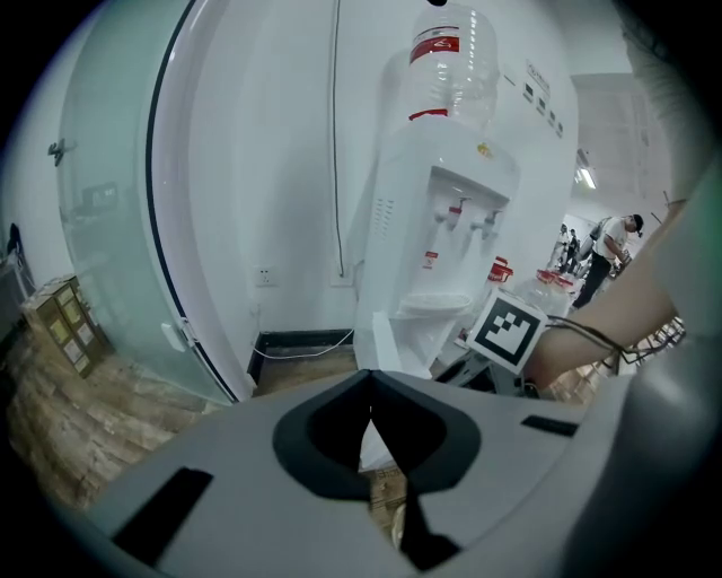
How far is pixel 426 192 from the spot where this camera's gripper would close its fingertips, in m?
0.31

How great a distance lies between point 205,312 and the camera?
1.062 feet

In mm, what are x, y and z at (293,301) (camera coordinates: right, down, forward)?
(-278, 53, 649)

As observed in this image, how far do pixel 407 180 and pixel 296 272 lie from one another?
470mm

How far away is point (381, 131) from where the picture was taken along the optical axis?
408mm

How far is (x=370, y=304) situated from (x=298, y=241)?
31.8cm

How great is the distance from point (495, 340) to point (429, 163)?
29.7 cm

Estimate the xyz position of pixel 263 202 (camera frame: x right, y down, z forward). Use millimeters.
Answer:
(-312, -269, 453)

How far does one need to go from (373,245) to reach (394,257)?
0.16 meters

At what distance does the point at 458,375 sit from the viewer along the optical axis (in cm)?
17.4

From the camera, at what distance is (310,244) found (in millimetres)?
550

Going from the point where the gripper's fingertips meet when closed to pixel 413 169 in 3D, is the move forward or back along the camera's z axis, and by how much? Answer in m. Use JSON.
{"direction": "forward", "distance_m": 0.154}

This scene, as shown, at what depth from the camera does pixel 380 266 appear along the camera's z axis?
0.45m

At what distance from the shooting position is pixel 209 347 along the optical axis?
1.082ft

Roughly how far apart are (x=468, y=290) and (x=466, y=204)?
248mm

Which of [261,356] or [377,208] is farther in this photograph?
[261,356]

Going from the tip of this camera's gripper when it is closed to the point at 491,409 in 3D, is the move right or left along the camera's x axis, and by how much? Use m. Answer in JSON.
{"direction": "right", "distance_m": 0.042}

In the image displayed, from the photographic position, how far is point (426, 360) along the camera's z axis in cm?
65.2

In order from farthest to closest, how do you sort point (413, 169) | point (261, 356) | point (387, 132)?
1. point (261, 356)
2. point (387, 132)
3. point (413, 169)

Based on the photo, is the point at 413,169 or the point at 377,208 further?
the point at 377,208

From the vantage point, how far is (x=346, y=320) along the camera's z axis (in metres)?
0.75

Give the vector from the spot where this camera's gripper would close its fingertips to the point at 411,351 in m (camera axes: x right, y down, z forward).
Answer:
(0.209, 0.232, 0.618)

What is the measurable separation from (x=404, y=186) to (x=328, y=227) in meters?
0.30

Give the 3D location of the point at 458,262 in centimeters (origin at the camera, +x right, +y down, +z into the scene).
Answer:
(25.1, -6.9, 41.1)

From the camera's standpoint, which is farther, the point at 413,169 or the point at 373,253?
the point at 373,253

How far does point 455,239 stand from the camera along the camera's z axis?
1.234 ft

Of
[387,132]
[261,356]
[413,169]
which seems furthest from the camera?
[261,356]
